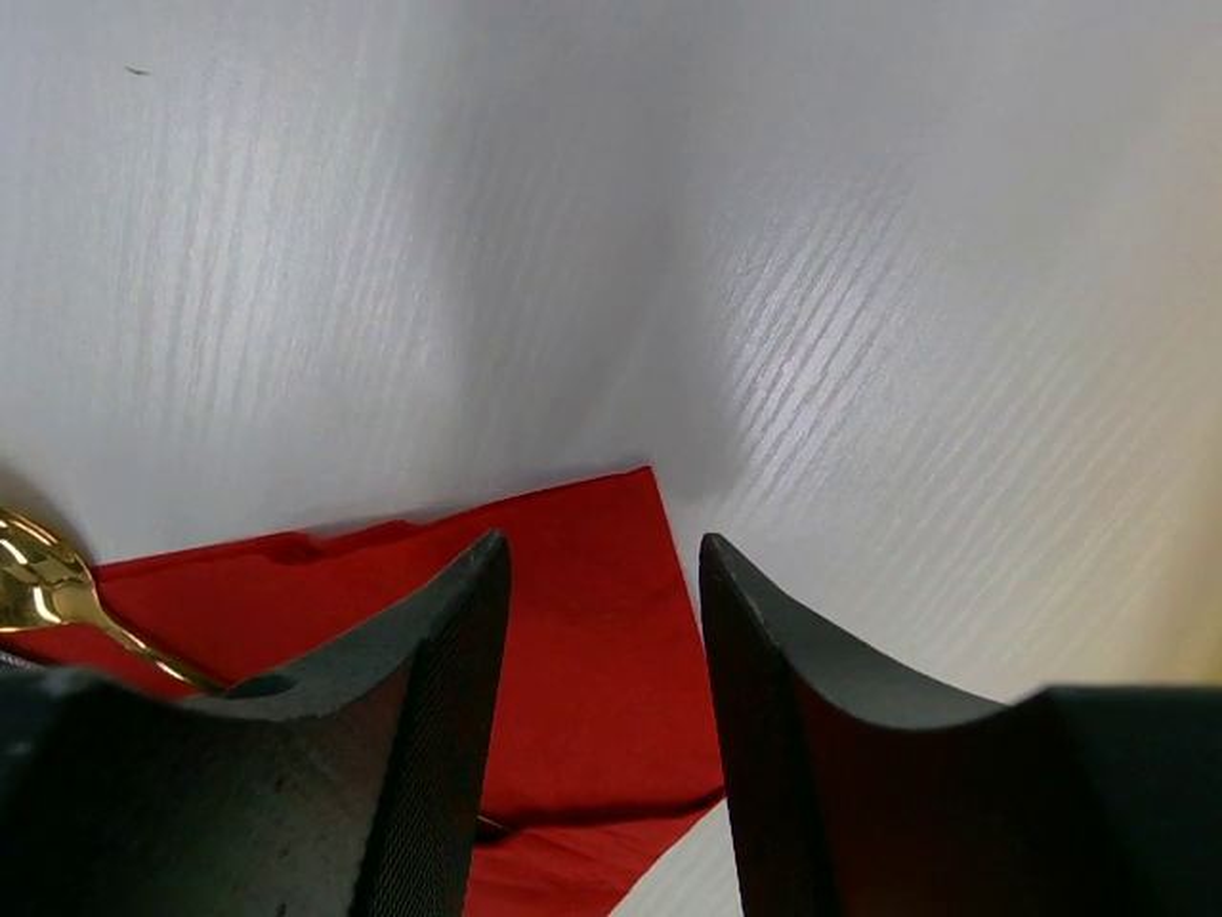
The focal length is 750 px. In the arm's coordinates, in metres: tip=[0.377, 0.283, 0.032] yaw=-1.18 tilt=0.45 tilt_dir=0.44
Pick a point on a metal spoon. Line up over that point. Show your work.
Metal spoon: at (48, 591)
Where the gripper would land: (602, 511)
Error right in the picture: about -0.127 m
Error up in the picture: about -0.020 m
Picture right, in the arm's axes = (cos(yaw), sin(yaw)) = (cos(-1.18), sin(-1.18)) = (0.381, -0.925)
Picture up, in the arm's axes = (-sin(yaw), cos(yaw)) = (0.925, 0.381)
Move = error right * picture right + error up * picture up = -0.127 * (0.381, -0.925) + (-0.020) * (0.925, 0.381) = (-0.067, 0.110) m
Target = tip + move = (0.377, 0.283) + (-0.067, 0.110) = (0.310, 0.393) m
Distance to move = sqrt((-0.067)^2 + 0.110^2) = 0.129 m
Lined up before the move (within 0.02 m)? 0.129 >= 0.02, so no
